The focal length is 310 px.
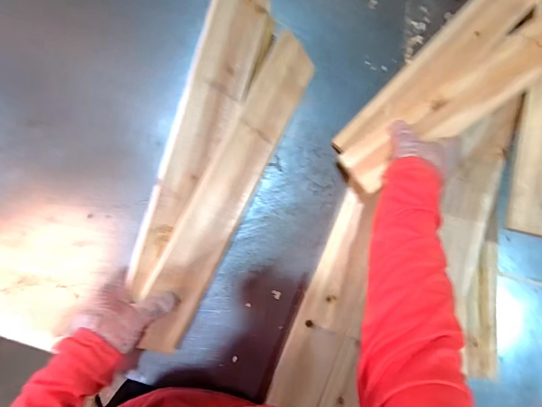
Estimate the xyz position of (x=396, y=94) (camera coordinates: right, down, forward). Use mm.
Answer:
(201, -174, 494)

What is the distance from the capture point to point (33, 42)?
46.6 cm

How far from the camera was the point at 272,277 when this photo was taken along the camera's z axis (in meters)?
0.50

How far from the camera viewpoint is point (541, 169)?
44.0 cm

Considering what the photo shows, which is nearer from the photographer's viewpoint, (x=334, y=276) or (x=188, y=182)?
(x=188, y=182)

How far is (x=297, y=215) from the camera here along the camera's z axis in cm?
50.7

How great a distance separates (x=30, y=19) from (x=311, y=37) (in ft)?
1.43

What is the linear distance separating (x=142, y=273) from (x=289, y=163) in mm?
273

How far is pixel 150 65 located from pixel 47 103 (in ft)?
0.55

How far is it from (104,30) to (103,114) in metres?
0.14

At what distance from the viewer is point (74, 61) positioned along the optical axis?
482 millimetres

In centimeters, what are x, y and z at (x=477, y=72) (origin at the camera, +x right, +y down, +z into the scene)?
(30.3, -19.3, 45.3)

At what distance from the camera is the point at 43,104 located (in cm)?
46.7

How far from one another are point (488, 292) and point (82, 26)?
0.79 meters

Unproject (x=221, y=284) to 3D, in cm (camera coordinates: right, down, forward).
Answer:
(-7.8, 12.8, 48.7)

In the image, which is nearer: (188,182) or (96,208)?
(188,182)

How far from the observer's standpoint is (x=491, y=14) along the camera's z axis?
1.649 ft

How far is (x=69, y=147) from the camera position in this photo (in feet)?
1.56

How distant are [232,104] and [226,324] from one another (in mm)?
335

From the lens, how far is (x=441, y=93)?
18.30 inches
